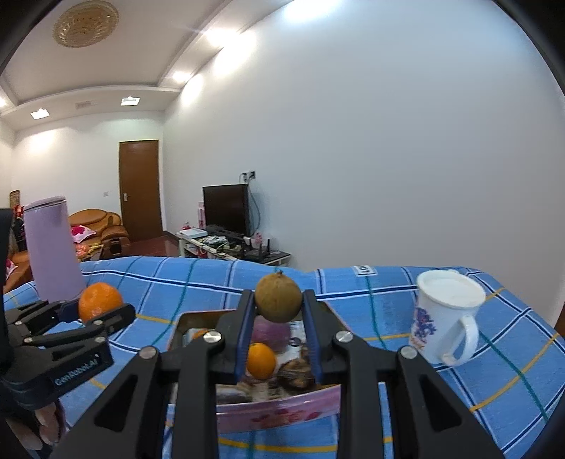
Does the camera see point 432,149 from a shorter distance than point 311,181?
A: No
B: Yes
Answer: B
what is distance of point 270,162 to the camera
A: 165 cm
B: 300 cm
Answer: A
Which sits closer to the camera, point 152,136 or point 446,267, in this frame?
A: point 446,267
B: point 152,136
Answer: A
